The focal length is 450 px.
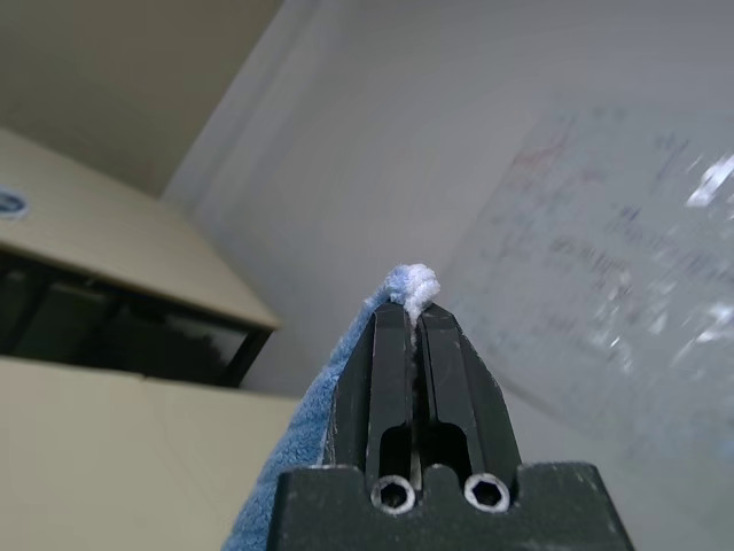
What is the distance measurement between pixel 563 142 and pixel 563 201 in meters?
0.132

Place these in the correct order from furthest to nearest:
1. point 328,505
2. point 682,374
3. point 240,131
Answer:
point 240,131, point 682,374, point 328,505

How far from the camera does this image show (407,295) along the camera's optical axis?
12.3 centimetres

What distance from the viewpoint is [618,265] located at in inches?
32.18

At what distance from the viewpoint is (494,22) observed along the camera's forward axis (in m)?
1.116

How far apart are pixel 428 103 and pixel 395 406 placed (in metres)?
1.208

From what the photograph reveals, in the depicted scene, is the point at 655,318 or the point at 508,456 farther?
the point at 655,318

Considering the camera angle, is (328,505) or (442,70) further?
(442,70)

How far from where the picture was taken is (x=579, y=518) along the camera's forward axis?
0.062m

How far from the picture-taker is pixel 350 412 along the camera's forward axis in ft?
0.286

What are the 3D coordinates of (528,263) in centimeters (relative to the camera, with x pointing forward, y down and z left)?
(92.1, -2.6, -33.8)

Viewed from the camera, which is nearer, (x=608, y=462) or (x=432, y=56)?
(x=608, y=462)

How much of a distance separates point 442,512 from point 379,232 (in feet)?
3.717

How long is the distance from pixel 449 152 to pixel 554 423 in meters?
0.657

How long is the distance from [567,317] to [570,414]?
17.7cm

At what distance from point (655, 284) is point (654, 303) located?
3.4cm

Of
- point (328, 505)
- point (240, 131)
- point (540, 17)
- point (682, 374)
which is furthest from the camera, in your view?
point (240, 131)

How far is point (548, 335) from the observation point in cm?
86.2

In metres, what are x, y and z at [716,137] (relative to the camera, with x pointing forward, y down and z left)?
(0.774, -0.241, -0.612)

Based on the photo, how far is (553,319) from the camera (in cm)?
86.3

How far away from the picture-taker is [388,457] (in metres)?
0.084

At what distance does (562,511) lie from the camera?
6.3cm

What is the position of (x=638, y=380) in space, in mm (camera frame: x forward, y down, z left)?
(754, 175, -464)
